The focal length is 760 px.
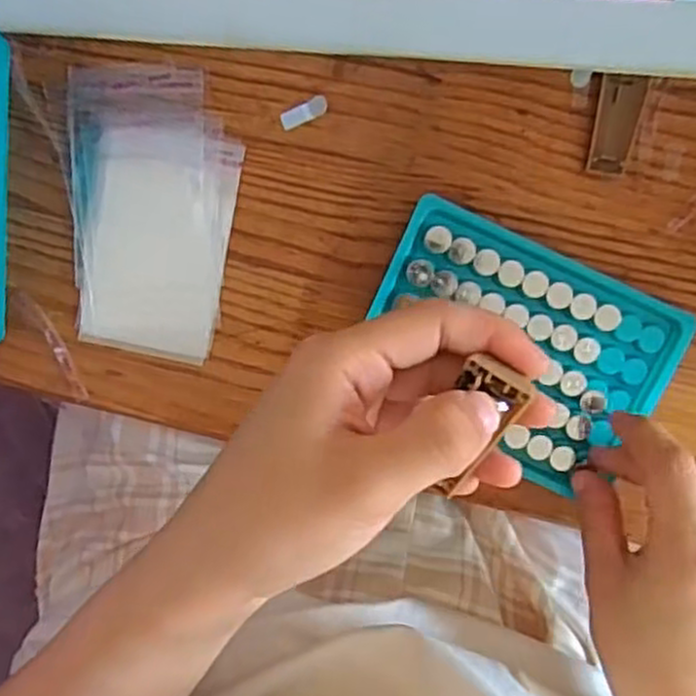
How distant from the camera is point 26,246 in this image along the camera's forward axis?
0.345 m

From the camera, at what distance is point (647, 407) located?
34.0 cm

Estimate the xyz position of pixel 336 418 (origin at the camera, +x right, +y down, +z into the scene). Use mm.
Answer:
(-4, 20, 212)

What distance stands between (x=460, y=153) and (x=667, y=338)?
0.398ft

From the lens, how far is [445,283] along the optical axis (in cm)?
33.4

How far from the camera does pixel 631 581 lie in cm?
29.1

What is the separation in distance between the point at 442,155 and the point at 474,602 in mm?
202

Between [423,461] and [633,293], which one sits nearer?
[423,461]

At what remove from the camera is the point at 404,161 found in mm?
343

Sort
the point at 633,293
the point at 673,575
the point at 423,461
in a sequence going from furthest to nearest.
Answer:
the point at 633,293
the point at 673,575
the point at 423,461

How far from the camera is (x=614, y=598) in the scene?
298 millimetres

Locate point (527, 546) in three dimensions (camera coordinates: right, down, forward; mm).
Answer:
(89, 99, 372)

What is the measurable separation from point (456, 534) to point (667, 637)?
0.367 feet

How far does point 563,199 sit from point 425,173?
61mm

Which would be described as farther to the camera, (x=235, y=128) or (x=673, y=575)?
(x=235, y=128)

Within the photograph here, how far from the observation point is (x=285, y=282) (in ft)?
1.144

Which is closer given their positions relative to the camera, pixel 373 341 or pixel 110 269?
pixel 373 341

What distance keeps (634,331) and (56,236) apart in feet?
0.858

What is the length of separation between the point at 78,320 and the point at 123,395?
4.0 centimetres

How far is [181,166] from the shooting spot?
34.2 centimetres

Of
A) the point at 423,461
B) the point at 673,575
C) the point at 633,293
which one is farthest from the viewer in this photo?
the point at 633,293

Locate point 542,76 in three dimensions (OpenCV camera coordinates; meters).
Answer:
(0.083, -0.115, 0.337)

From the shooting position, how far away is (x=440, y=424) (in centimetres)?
20.1
